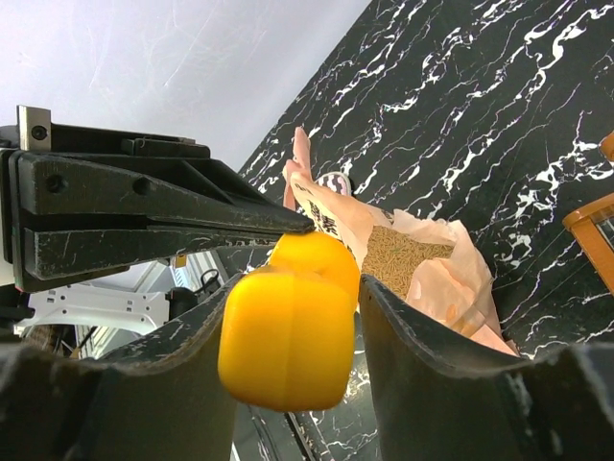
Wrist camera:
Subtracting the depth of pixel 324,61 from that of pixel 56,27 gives -19.4 cm.
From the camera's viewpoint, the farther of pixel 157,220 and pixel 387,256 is pixel 387,256.
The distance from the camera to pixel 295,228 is 18.3 cm.
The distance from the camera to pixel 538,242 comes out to 44.1 cm.
